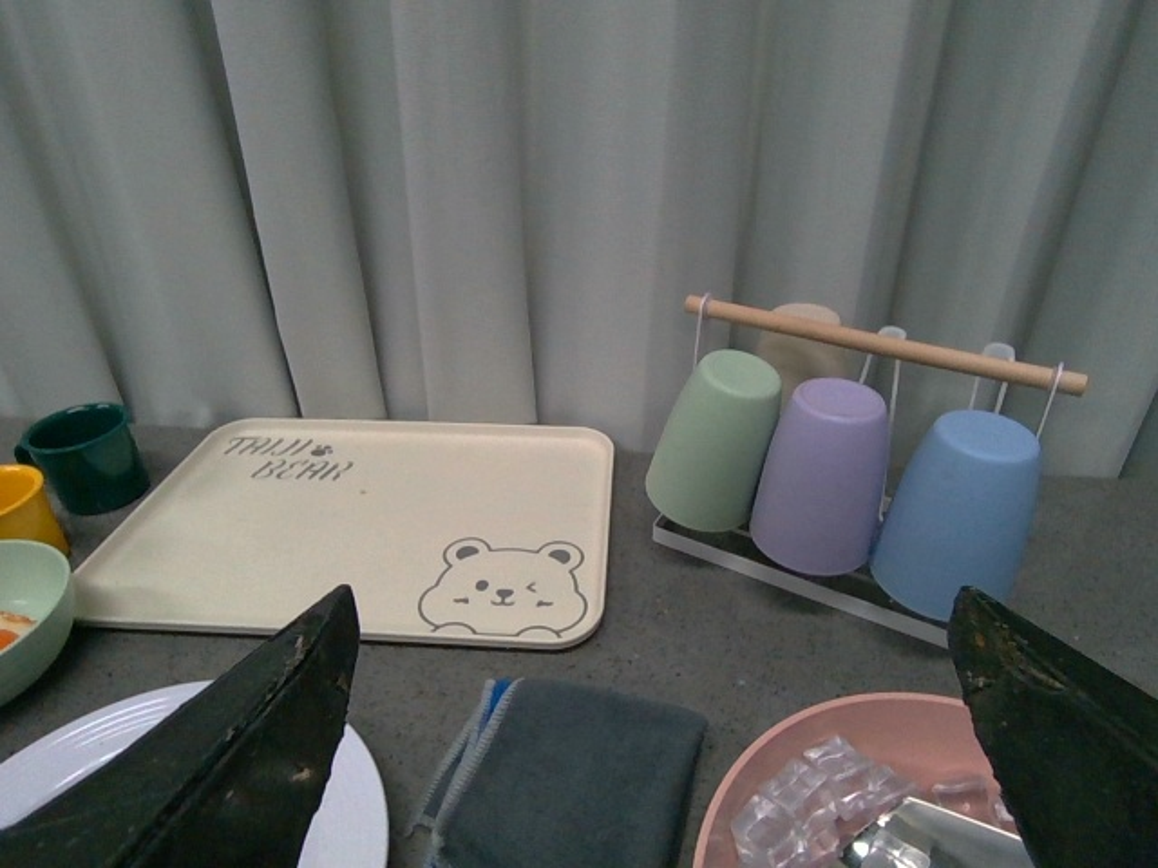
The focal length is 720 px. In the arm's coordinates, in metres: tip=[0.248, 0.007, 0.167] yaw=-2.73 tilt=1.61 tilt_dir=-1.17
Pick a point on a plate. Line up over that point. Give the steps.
Plate: pixel (348, 836)
Where the gripper would land: below the image
Offset right in the image ≈ -0.127 m
Offset up in the image ≈ 0.141 m
Image right, in the arm's axes = (cos(yaw), sin(yaw)) = (cos(-2.73), sin(-2.73)) = (-0.916, -0.400)
Image up, in the arm's axes = (-sin(yaw), cos(yaw)) = (0.400, -0.916)
Move = offset right × image right + offset up × image up = -0.127 × (-0.916, -0.400) + 0.141 × (0.400, -0.916) = (0.173, -0.078) m
Target = tip + move = (0.248, 0.007) + (0.173, -0.078) = (0.421, -0.071) m
Distance to move = √(0.173² + (-0.078)²) = 0.190 m
Already lined up (within 0.02 m)? 0.190 ≥ 0.02, so no
